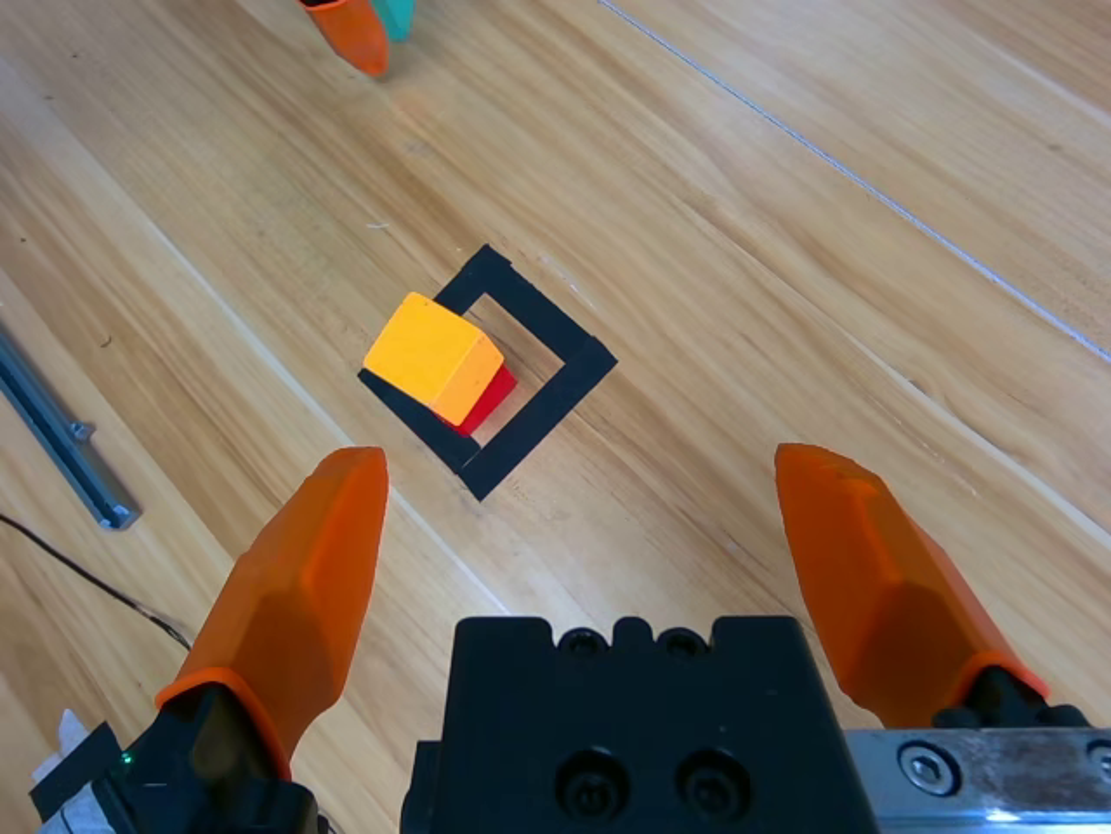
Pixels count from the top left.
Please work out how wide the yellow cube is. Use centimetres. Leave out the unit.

5

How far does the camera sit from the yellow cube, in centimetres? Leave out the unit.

28

